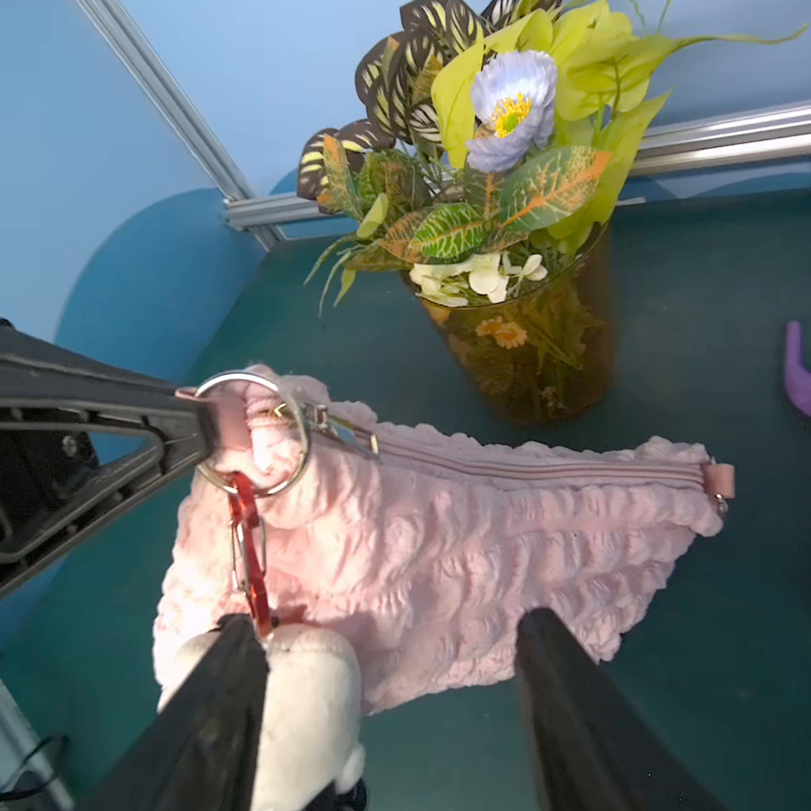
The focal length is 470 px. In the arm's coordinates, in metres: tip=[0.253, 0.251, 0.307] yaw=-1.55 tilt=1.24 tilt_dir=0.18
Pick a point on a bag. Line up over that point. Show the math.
Bag: pixel (440, 535)
Where the gripper would land: (583, 776)
Error right in the image ≈ -0.009 m
Error up in the image ≈ 0.055 m
Image right, in the arm's axes = (cos(yaw), sin(yaw)) = (cos(-1.55), sin(-1.55)) = (0.021, -1.000)
Image up, in the arm's axes = (-sin(yaw), cos(yaw)) = (1.000, 0.021)
Move = error right · image right + error up · image up = -0.009 · (0.021, -1.000) + 0.055 · (1.000, 0.021) = (0.055, 0.010) m
New position = tip + move = (0.253, 0.251) + (0.055, 0.010) = (0.308, 0.261) m
Length of the move = √(0.055² + 0.010²) = 0.056 m
Lined up before moving (within 0.02 m)? 0.056 ≥ 0.02, so no
